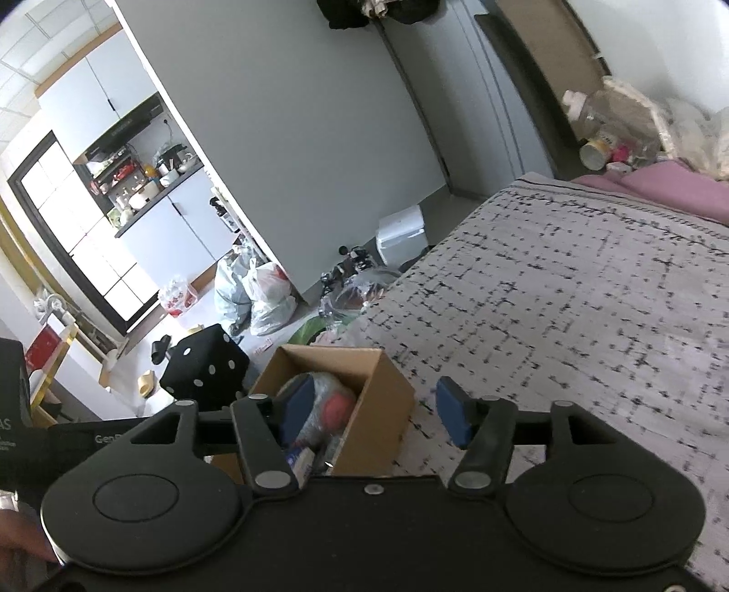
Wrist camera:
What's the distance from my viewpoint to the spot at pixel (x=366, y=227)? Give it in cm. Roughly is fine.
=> 151 cm.
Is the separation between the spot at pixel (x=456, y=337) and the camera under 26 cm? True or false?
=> False.
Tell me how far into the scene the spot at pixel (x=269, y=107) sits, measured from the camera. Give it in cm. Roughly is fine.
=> 110 cm.
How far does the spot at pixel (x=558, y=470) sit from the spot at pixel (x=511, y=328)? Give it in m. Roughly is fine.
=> 0.35 m.
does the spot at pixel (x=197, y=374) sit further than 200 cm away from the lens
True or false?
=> False.
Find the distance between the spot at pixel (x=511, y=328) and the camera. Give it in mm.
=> 381 mm.
